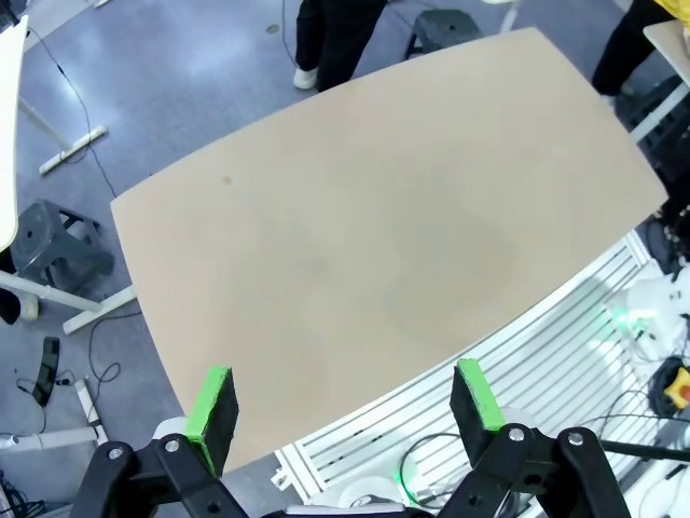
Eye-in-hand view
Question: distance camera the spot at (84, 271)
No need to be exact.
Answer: 159cm

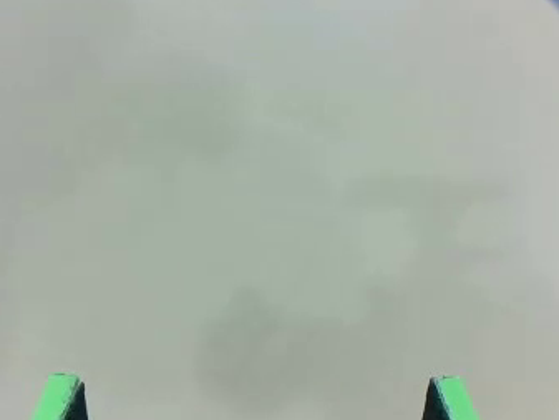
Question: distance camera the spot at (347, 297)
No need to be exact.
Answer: 30cm

